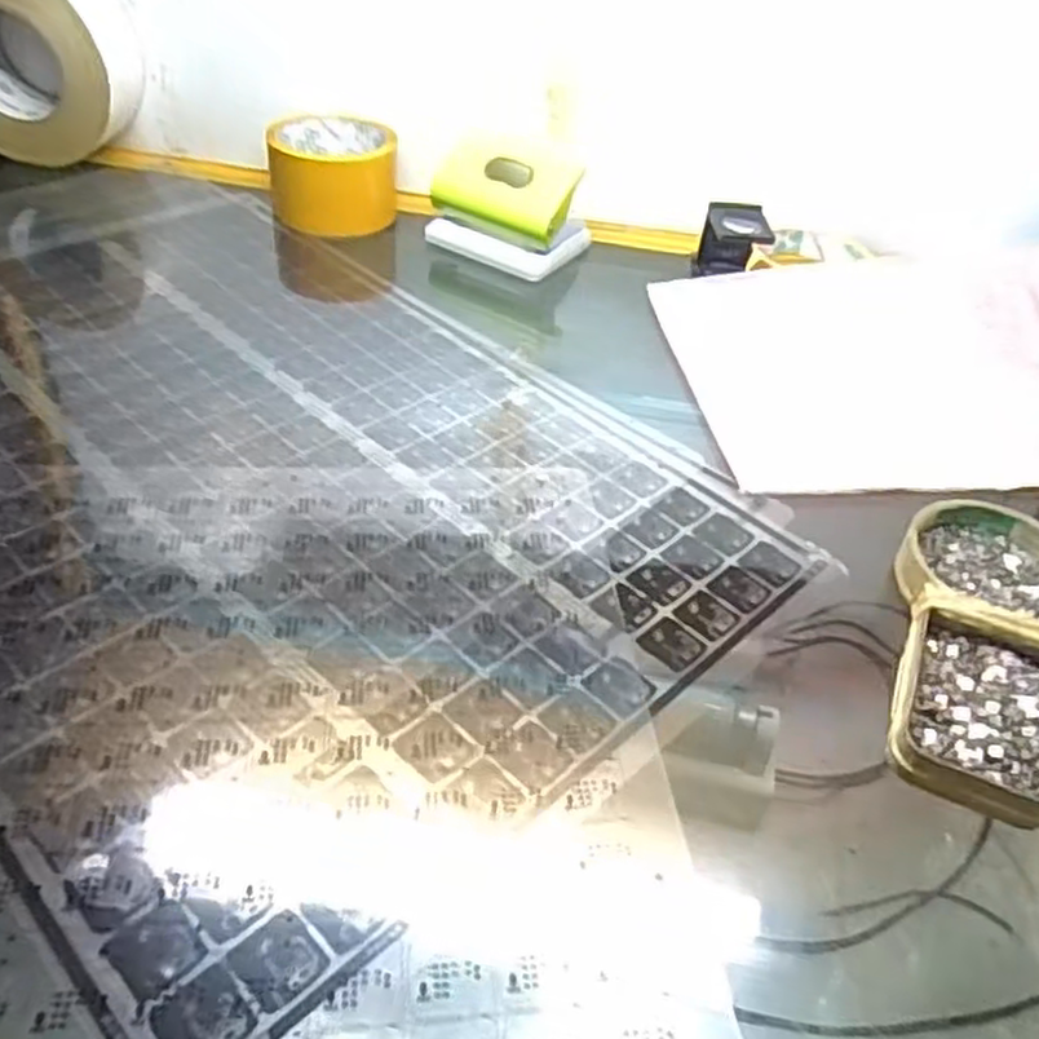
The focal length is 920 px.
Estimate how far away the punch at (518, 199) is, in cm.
65.4
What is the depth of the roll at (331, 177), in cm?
66.7
